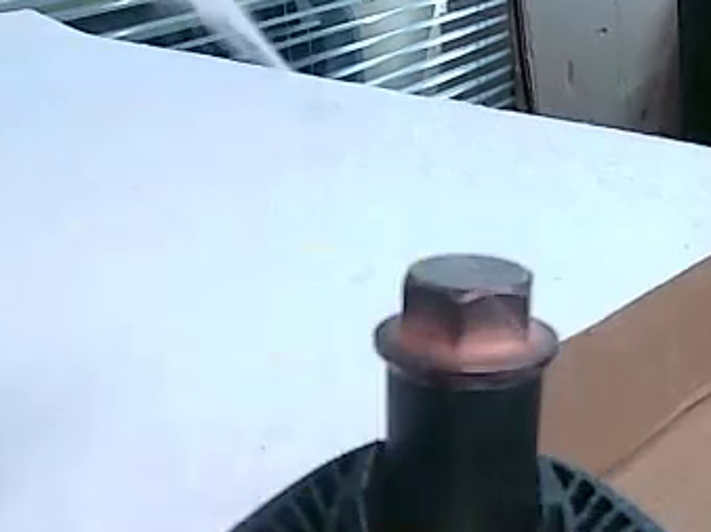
What depth does the camera see the copper bolt near x=465, y=310 at? Roughly is fine. Tell me briefly.

Approximately 104 millimetres.

Based on this photo, what's the distance between the surface at x=291, y=43 and the copper bolt near x=465, y=310? Roughly is fine. Answer in a sentence.

The distance is about 907 millimetres.

Depth reading at the dark sleeve near x=459, y=488? Roughly is fine. Answer in a sentence.

That's 109 millimetres.

checking depth order, the surface at x=76, y=442 or the surface at x=535, y=387 nearer the camera? Answer in a sentence.

The surface at x=535, y=387 is in front.

Need the closer of the surface at x=291, y=43 and the surface at x=709, y=467 to the camera. Answer in a sentence.

It's the surface at x=709, y=467.

Please identify which of the surface at x=703, y=196 and the surface at x=632, y=106 is nearest the camera. Answer in a sentence.

It's the surface at x=703, y=196.

What depth does the camera see the surface at x=293, y=518 at? Roughly is fine. Answer in a sentence.

The camera is 112 millimetres from the surface at x=293, y=518.

